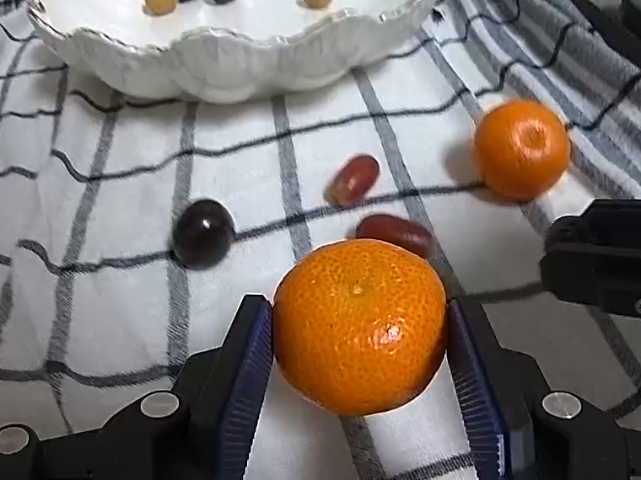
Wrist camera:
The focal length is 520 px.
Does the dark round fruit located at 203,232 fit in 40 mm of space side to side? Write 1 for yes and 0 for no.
1

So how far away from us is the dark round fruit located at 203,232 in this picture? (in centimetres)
19.9

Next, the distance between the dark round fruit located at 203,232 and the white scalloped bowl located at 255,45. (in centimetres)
8.5

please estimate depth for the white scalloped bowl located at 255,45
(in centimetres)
22.2

